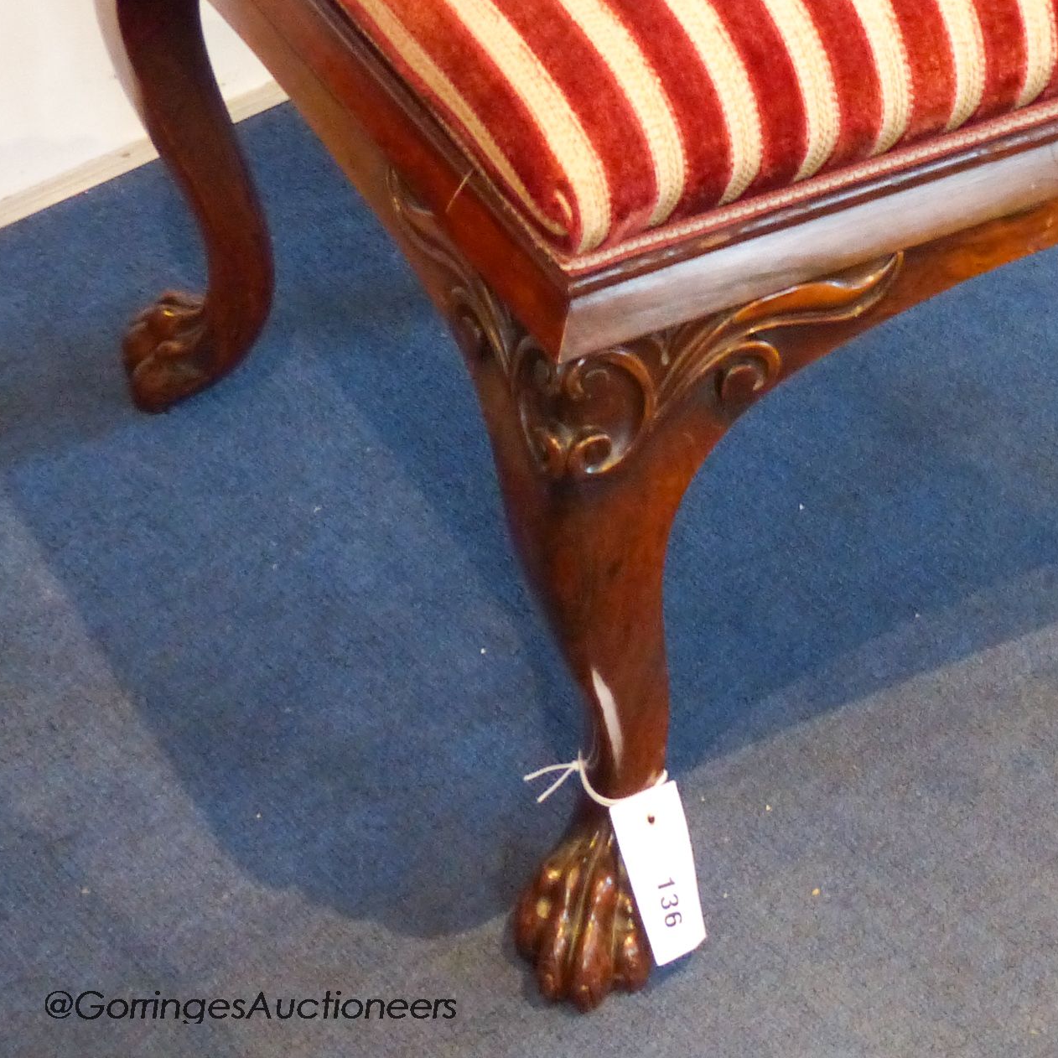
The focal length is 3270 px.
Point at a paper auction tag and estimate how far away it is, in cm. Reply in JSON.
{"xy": [661, 868], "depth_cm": 133.0}
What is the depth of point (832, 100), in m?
1.136
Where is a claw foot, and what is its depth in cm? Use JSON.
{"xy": [583, 920], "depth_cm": 134.2}
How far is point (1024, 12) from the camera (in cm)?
116.2
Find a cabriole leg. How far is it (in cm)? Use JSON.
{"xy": [612, 540], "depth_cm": 120.1}
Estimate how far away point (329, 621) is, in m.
1.509
